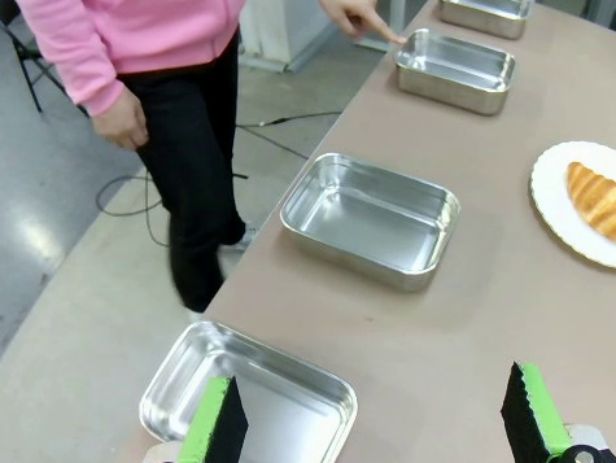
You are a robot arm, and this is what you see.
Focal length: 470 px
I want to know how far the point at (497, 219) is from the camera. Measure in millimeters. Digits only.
564

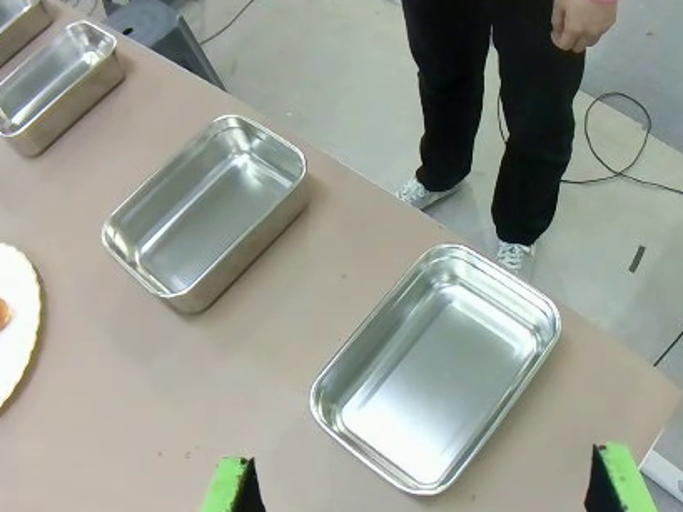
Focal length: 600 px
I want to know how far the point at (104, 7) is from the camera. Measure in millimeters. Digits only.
2308

